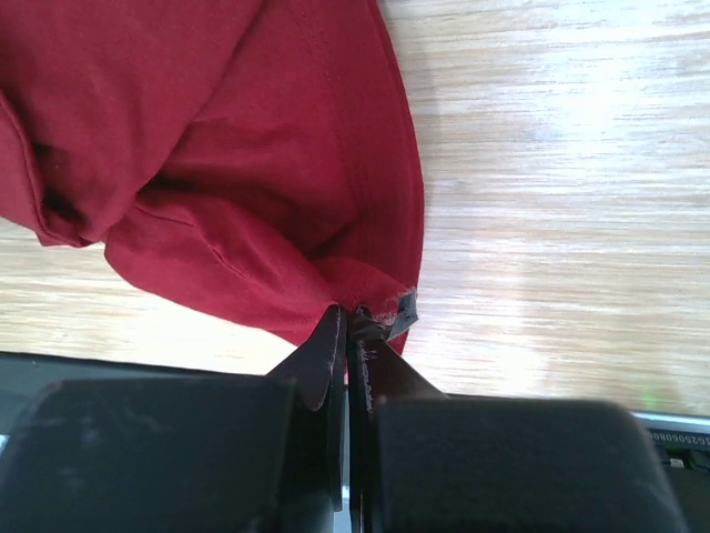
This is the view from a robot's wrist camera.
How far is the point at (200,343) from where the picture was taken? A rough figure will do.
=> 276 mm
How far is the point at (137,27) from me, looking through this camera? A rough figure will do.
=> 137 mm
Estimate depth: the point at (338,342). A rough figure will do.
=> 109 mm
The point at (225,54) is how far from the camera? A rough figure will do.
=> 141 mm
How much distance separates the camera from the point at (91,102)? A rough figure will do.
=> 153 mm
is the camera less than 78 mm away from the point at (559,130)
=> no
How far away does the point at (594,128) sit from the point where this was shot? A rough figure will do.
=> 161 mm
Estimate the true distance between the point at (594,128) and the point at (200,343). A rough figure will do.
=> 242 mm
